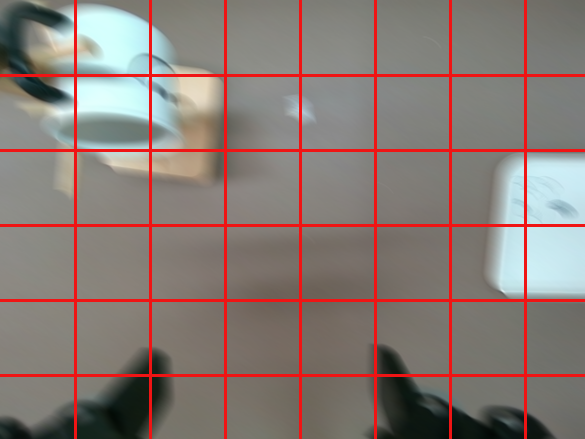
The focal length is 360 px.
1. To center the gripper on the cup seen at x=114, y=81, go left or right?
left
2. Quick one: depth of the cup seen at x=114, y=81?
0.252 m
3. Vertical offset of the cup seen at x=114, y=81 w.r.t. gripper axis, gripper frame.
up: 0.155 m
